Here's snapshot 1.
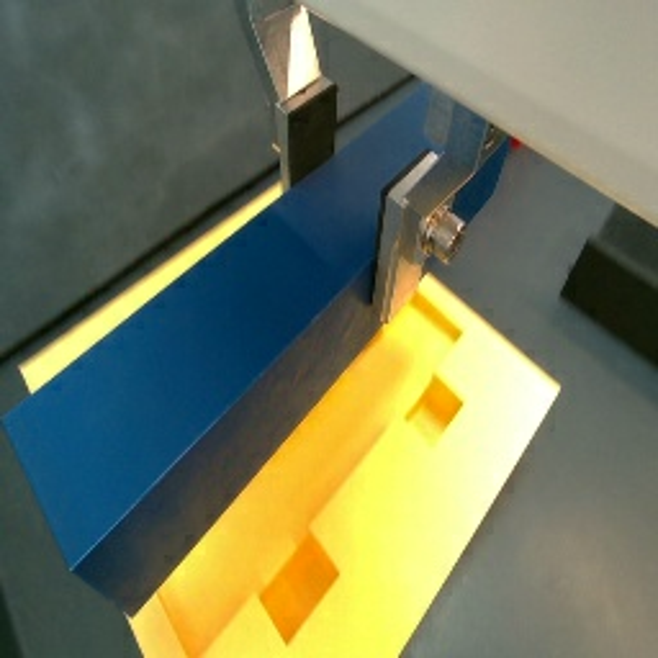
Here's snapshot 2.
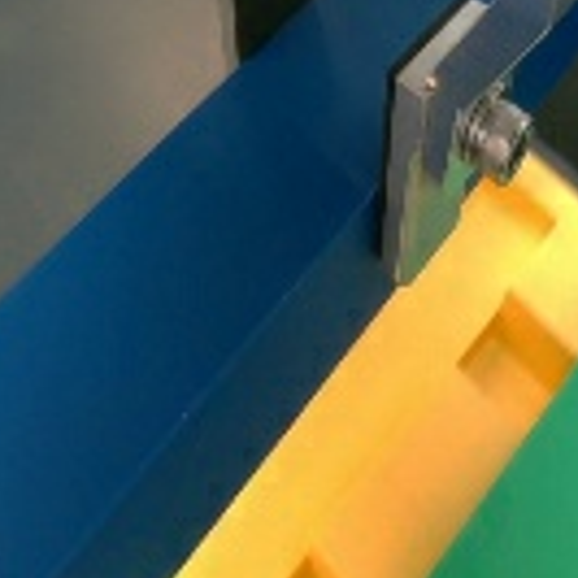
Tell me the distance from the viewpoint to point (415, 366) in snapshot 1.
About 25.6 centimeters

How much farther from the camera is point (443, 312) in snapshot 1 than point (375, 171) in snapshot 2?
14.3 centimeters

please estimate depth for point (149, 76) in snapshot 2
About 37.2 centimeters

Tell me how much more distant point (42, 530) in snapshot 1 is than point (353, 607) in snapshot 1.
About 6.6 centimeters

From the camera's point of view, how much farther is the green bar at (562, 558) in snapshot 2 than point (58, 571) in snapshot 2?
About 8.6 centimeters

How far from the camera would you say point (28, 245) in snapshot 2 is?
About 32.6 centimeters

